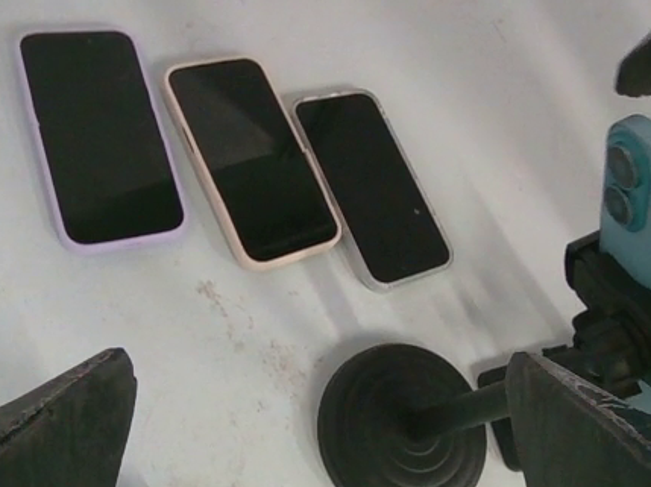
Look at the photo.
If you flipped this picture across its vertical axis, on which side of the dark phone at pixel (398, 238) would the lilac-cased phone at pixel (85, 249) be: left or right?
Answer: right
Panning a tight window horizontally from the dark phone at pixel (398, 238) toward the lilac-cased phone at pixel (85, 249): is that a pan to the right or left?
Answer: left
